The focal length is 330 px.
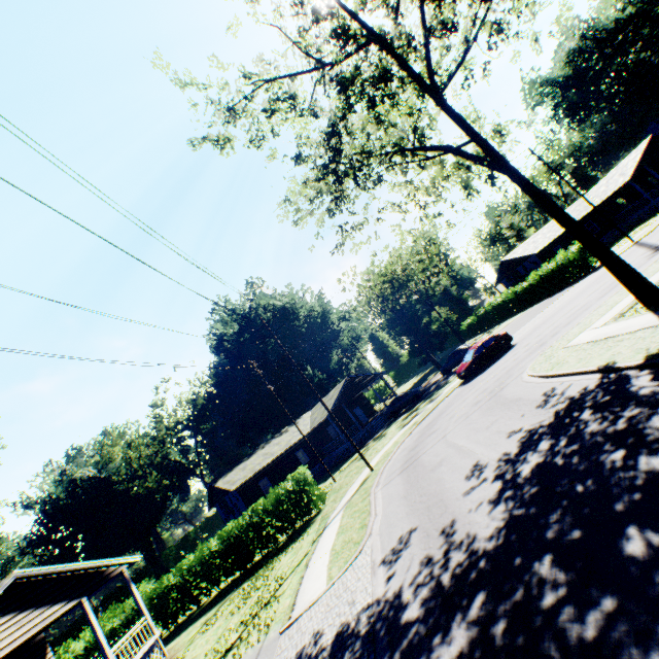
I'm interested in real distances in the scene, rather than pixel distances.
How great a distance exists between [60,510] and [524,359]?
6878 centimetres

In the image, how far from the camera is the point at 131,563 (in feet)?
56.3

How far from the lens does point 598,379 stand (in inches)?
389

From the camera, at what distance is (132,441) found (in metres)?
43.9

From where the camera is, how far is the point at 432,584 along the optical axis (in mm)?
6805

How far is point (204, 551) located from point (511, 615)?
68.3ft

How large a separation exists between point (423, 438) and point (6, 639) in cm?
1847

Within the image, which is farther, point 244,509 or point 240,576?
point 244,509

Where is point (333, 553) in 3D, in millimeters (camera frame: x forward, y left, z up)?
(12102, -132, -8225)

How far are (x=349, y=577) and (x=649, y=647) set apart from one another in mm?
7785

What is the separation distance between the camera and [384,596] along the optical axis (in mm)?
7590

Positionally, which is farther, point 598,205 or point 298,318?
point 298,318

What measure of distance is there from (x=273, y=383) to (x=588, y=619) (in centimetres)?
4880

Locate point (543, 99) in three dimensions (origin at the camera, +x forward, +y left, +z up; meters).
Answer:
(73.06, -47.38, 51.03)

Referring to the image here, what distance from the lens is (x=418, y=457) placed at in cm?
1572

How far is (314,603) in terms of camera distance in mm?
9680

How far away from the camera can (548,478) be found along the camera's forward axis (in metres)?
7.29

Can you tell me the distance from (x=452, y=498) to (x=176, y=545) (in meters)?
82.4

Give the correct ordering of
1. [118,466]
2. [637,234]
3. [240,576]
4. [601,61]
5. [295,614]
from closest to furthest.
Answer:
[295,614], [240,576], [637,234], [118,466], [601,61]

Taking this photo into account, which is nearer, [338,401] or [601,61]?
[338,401]

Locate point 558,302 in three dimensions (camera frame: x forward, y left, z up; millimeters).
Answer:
(26984, -18763, 2235)

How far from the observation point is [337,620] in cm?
805

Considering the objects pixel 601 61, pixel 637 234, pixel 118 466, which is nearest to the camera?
pixel 637 234
